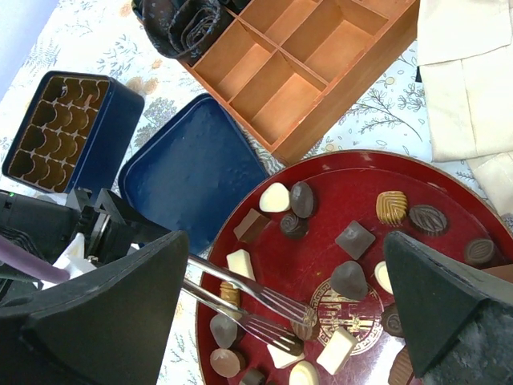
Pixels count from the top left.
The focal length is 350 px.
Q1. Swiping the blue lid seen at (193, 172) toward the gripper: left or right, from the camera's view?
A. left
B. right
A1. B

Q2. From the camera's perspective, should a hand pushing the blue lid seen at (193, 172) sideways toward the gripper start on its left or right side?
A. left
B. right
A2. A

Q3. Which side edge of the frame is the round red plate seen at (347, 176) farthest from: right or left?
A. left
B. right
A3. A

